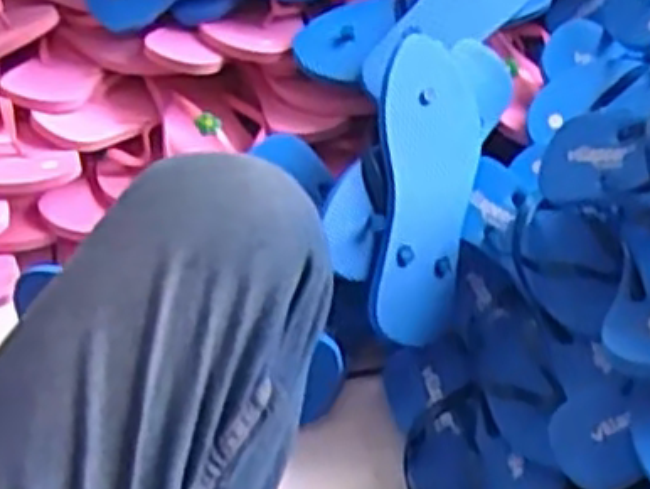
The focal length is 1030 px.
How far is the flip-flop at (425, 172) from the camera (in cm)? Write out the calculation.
Endpoints: (433, 38), (417, 346)
Real size ≈ 24.3 cm
Size in pixels = √((433 − 417)² + (346 − 38)²) = 308 px
Depth = focal length × real size ÷ size in pixels = 1030 × 24.3 ÷ 308 = 81.3 cm
